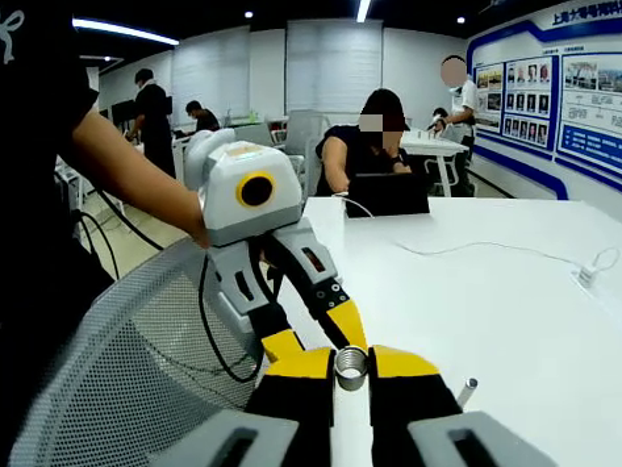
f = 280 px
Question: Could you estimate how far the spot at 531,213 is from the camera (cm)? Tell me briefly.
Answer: Measured from the camera, the spot at 531,213 is 66.6 centimeters away.

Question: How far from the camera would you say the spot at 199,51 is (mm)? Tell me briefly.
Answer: From the viewpoint of this photo, the spot at 199,51 is 4117 millimeters away.

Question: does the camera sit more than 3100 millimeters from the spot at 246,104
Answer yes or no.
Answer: Yes

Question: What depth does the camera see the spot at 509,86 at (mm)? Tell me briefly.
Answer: The z-distance from the camera to the spot at 509,86 is 2512 millimeters.

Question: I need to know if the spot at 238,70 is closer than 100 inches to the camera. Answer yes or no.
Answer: No

